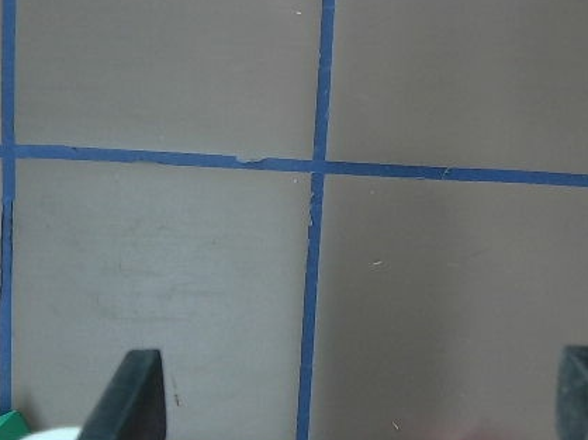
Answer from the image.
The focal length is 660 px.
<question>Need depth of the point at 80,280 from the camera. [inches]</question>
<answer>Maybe 20.4 inches.</answer>
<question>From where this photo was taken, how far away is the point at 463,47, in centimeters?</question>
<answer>Depth: 49.3 centimeters.</answer>
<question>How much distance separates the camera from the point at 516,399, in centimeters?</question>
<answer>I'd estimate 52.7 centimeters.</answer>
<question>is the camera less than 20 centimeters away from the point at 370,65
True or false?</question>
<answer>false</answer>
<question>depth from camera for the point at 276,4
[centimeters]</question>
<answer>That's 49.1 centimeters.</answer>
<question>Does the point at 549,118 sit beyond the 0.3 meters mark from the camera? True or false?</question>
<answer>true</answer>
